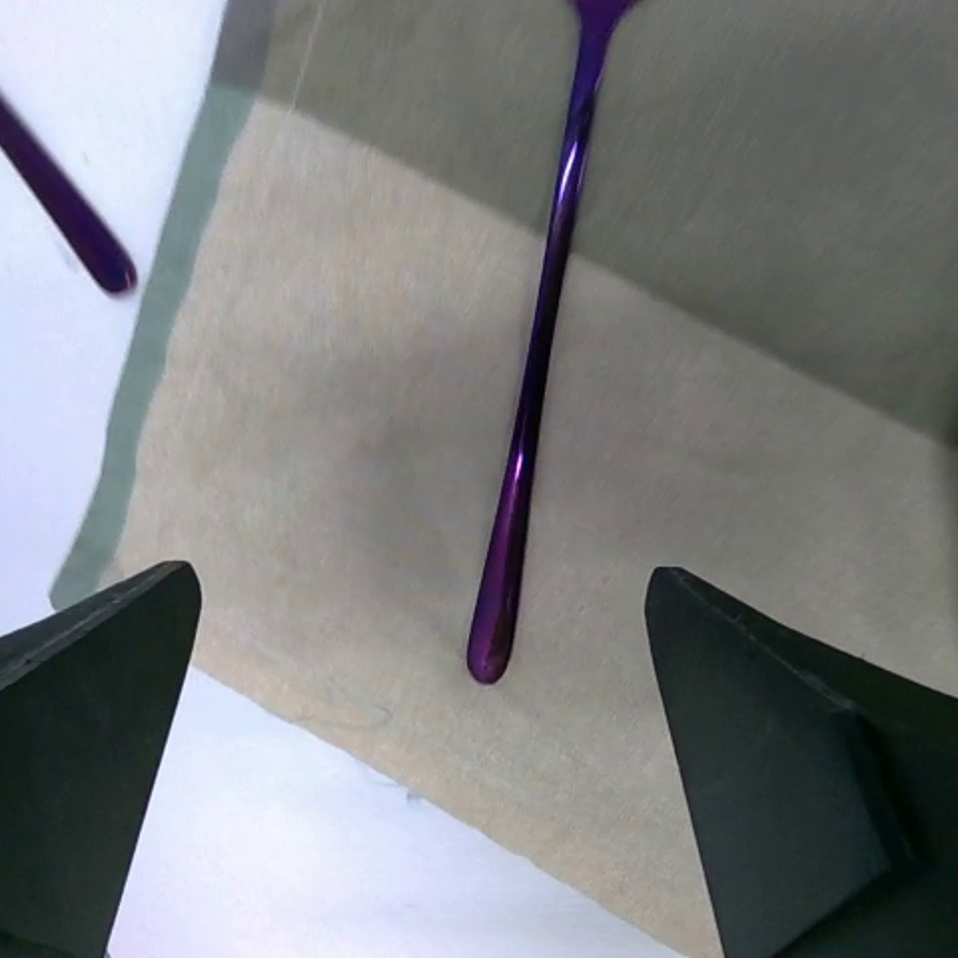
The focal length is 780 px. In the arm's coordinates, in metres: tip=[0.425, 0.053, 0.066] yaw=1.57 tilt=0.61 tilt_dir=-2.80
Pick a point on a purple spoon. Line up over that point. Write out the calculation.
Purple spoon: pixel (513, 493)
Where the gripper would land: (469, 508)
Error right in the image ≈ 0.011 m
Error up in the image ≈ 0.005 m
Image right, in the arm's axes = (cos(yaw), sin(yaw)) = (cos(1.57), sin(1.57)) = (0.001, 1.000)
Image up, in the arm's axes = (-sin(yaw), cos(yaw)) = (-1.000, 0.001)
Move = error right * image right + error up * image up = 0.011 * (0.001, 1.000) + 0.005 * (-1.000, 0.001) = (-0.005, 0.011) m
Goal = tip + move = (0.425, 0.053) + (-0.005, 0.011) = (0.420, 0.064) m
Distance to move = sqrt((-0.005)^2 + 0.011^2) = 0.012 m
Lined up before the move (within 0.02 m)? 0.012 < 0.02, so yes
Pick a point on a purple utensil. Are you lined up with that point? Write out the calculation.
Purple utensil: pixel (96, 248)
Where the gripper would land: (469, 508)
Error right in the image ≈ -0.096 m
Error up in the image ≈ 0.060 m
Image right, in the arm's axes = (cos(yaw), sin(yaw)) = (cos(1.57), sin(1.57)) = (0.001, 1.000)
Image up, in the arm's axes = (-sin(yaw), cos(yaw)) = (-1.000, 0.001)
Move = error right * image right + error up * image up = -0.096 * (0.001, 1.000) + 0.060 * (-1.000, 0.001) = (-0.060, -0.096) m
Goal = tip + move = (0.425, 0.053) + (-0.060, -0.096) = (0.365, -0.043) m
Distance to move = sqrt((-0.060)^2 + (-0.096)^2) = 0.113 m
Lined up (within 0.02 m)? 0.113 >= 0.02, so no
